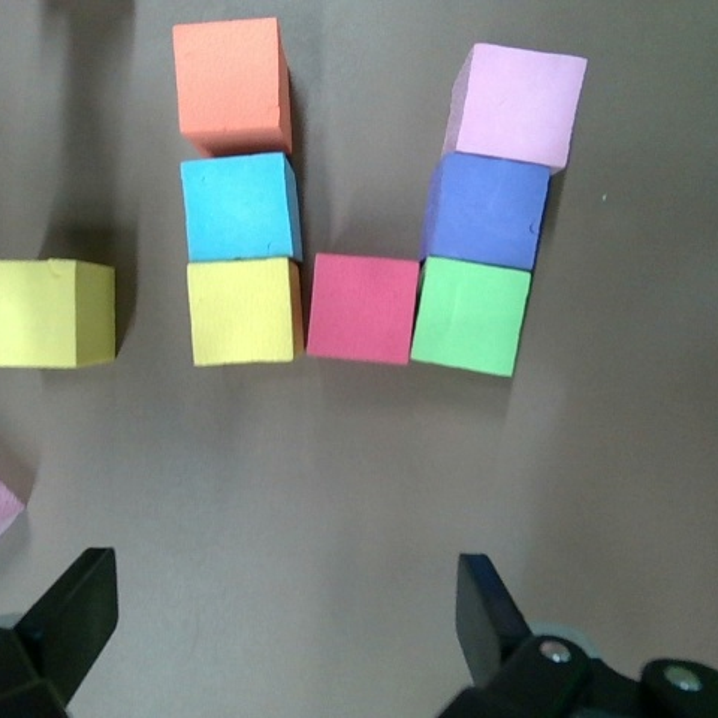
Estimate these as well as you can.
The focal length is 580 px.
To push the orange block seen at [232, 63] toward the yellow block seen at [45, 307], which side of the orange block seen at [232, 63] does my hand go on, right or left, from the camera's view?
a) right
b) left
a
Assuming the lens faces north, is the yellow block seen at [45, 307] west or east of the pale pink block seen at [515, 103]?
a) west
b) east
a
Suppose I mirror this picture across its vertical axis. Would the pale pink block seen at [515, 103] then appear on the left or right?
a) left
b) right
a
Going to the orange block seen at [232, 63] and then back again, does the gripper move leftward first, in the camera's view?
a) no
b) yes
b
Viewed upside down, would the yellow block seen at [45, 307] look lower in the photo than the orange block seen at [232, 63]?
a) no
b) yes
a
